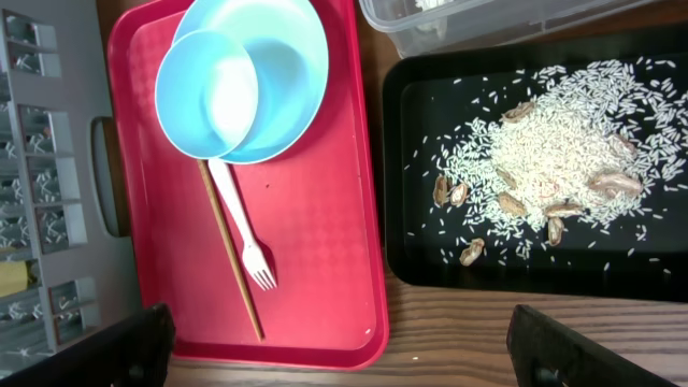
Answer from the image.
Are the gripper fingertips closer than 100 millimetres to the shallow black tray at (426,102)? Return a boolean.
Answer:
false
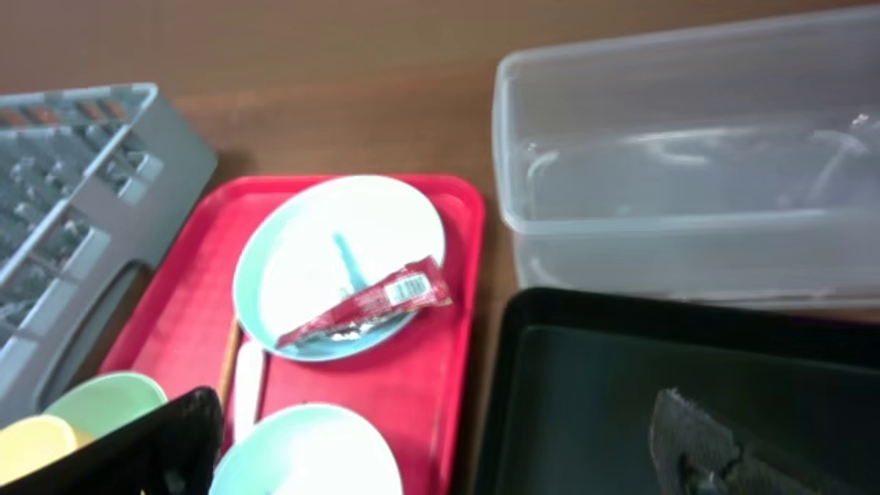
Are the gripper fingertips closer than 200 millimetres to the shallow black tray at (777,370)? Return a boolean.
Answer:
false
